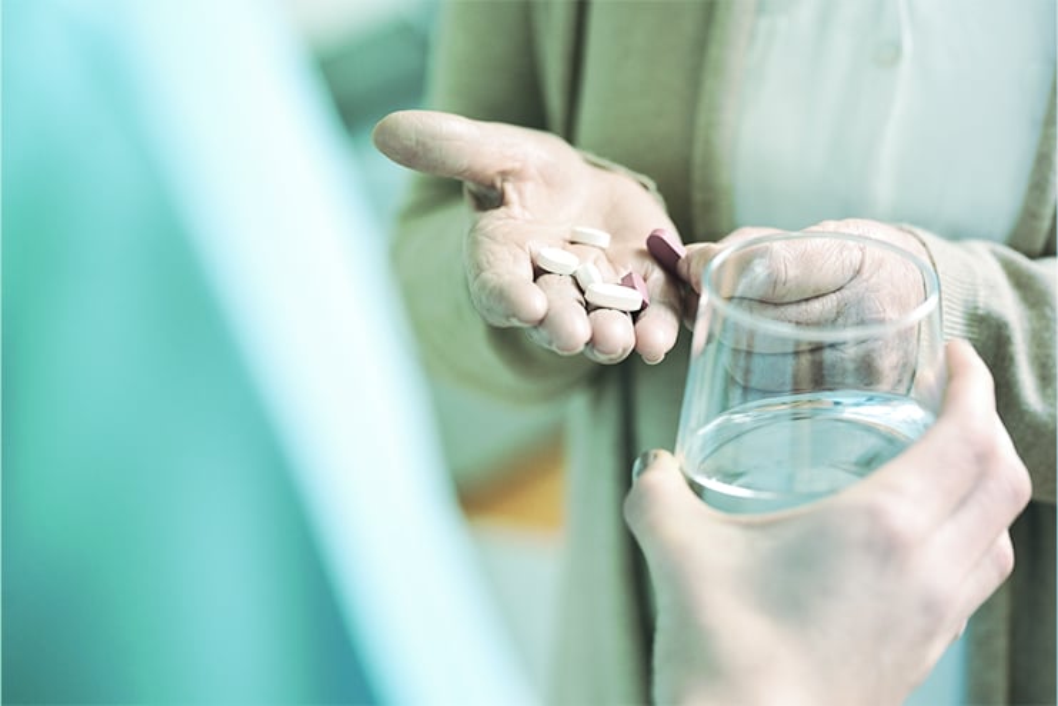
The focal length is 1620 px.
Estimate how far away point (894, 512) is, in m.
0.503
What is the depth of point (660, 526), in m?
0.538
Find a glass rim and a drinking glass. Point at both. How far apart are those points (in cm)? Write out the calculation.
Glass rim: at (821, 330), depth ≈ 55.5 cm
Drinking glass: at (807, 366), depth ≈ 53.7 cm
Difference in the image plane ≈ 1.4 cm
Depth difference = 55.5 - 53.7 = 1.8 cm
Total distance = sqrt(difference in the image plane^2 + depth difference^2) = sqrt(1.4^2 + 1.8^2) = 2.3 cm
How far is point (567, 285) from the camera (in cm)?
59.8
